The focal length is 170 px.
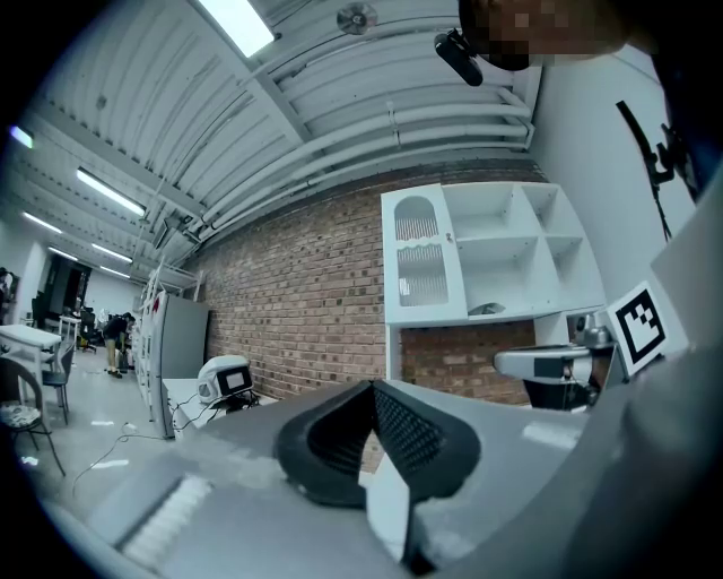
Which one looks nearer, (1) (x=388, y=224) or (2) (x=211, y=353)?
(1) (x=388, y=224)

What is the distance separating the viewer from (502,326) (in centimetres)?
72.7

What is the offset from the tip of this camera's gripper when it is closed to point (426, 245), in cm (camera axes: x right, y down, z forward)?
(23.1, -24.1, 53.6)

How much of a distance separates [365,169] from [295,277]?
1.076 meters

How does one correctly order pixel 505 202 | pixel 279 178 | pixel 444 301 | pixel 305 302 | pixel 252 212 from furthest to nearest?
pixel 252 212 > pixel 279 178 > pixel 305 302 > pixel 505 202 > pixel 444 301

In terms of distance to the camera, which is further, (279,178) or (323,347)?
(279,178)

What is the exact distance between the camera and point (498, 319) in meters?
0.546

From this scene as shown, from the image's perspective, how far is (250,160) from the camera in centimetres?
131.3

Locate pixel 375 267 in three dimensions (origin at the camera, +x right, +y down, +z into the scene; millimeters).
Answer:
(58, -158, 1044)

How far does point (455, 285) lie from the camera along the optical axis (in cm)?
57.1

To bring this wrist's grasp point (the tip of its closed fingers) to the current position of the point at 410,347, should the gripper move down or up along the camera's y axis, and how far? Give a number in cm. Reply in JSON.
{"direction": "down", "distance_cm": 23.5}

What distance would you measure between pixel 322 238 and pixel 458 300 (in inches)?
41.73

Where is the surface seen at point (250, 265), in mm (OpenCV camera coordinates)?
(-1166, -280, 1512)

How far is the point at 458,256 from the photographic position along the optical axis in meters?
0.592

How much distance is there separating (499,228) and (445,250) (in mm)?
512

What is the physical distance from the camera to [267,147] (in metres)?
1.222

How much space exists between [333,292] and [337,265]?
19.2cm

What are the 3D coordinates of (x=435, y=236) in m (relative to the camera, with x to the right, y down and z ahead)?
(0.277, -0.225, 0.639)

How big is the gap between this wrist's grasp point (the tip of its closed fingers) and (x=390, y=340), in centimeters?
52.9

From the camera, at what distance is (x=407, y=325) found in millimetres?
665

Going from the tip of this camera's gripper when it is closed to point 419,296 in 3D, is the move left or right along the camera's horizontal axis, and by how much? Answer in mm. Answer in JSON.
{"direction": "right", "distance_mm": 191}

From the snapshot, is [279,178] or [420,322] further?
[279,178]

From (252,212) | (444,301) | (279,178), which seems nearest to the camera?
(444,301)

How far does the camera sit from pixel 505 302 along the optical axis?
692 millimetres

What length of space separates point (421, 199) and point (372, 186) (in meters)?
0.719

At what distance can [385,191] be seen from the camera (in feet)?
3.882

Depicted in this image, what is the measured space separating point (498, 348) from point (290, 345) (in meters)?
1.262
